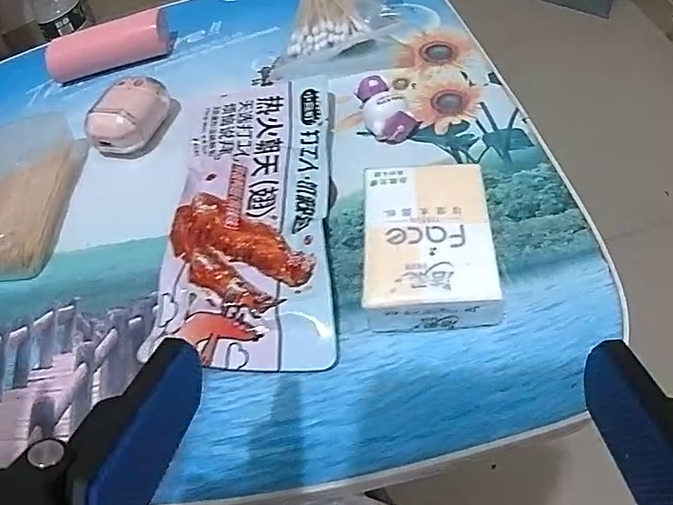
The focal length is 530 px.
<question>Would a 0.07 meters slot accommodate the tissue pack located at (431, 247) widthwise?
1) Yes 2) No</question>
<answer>1</answer>
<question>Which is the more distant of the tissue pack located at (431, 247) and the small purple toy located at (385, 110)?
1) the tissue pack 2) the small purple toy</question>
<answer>2</answer>
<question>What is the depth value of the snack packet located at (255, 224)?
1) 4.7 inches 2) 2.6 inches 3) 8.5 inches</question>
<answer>3</answer>
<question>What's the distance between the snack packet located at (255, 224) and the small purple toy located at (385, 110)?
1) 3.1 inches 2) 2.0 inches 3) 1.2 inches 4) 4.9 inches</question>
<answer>1</answer>
